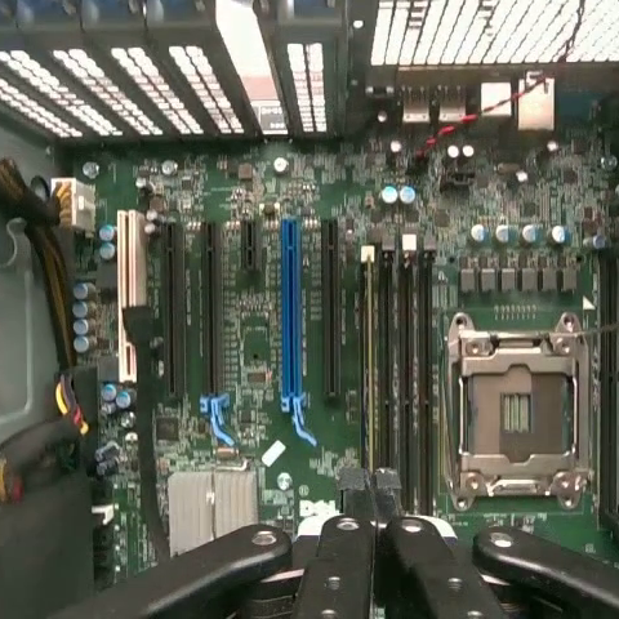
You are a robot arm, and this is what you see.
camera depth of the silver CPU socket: 26.0 centimeters
